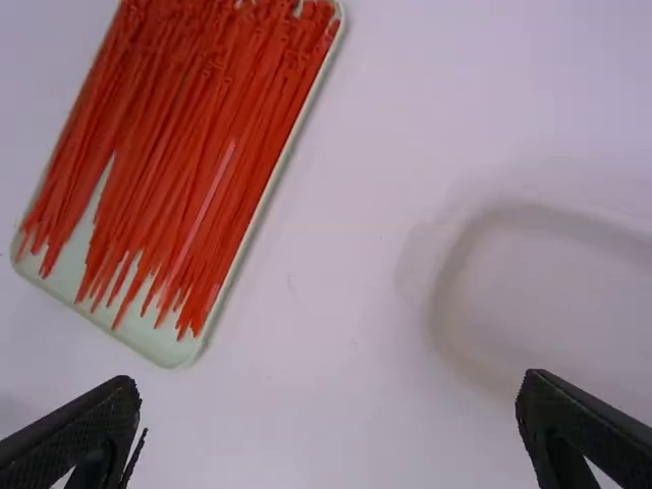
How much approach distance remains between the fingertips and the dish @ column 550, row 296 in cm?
The dish @ column 550, row 296: 17 cm.

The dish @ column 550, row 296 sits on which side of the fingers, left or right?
Right!

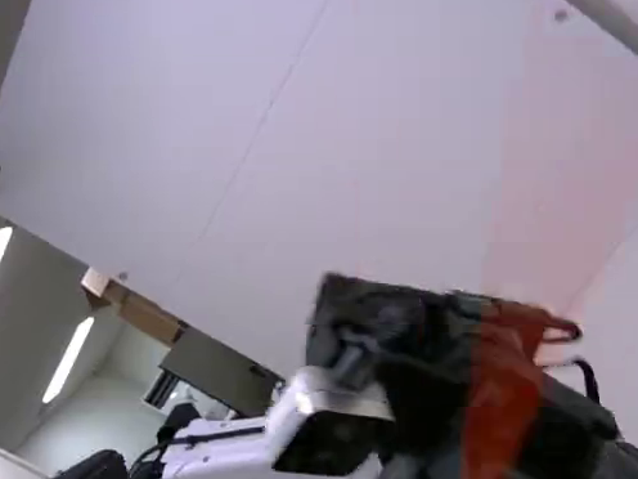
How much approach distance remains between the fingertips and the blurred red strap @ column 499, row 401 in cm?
The blurred red strap @ column 499, row 401: 9 cm.

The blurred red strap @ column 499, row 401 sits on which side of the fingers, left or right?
Right!

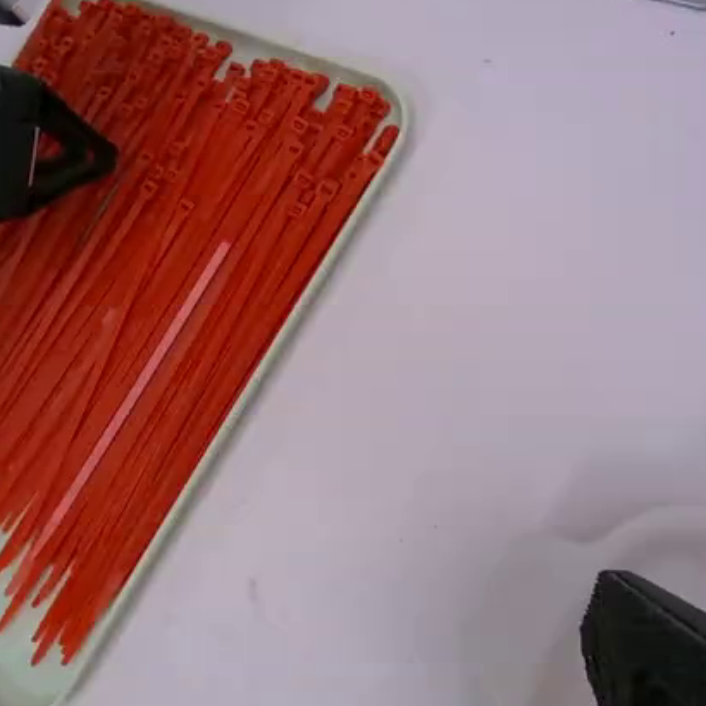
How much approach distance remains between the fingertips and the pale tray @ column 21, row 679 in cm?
The pale tray @ column 21, row 679: 16 cm.

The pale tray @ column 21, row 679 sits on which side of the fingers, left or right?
Left!

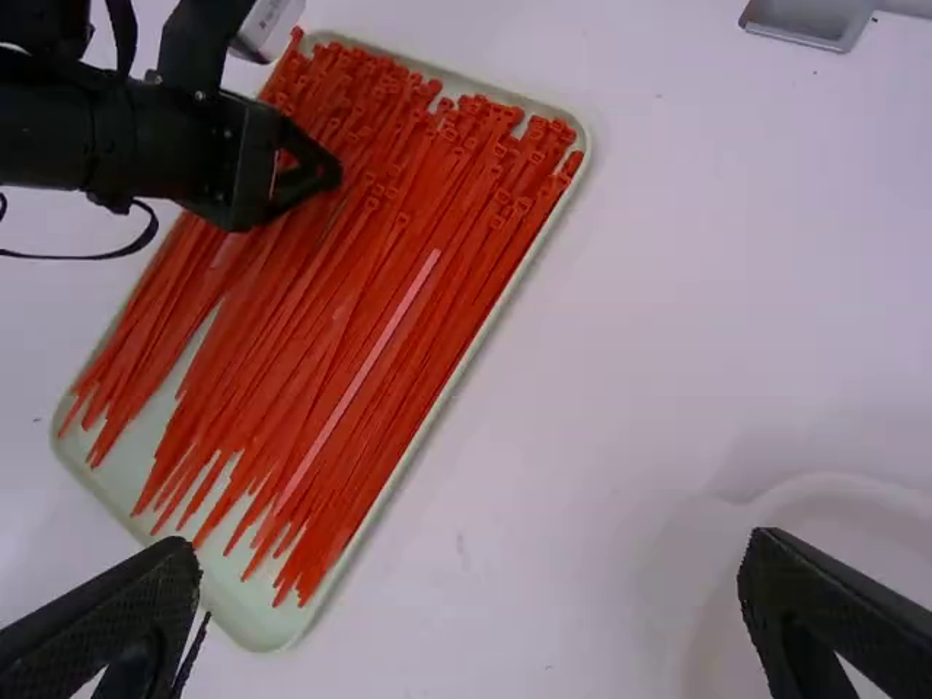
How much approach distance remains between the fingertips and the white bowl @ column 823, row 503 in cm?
The white bowl @ column 823, row 503: 12 cm.

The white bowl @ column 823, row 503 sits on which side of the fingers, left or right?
Right!

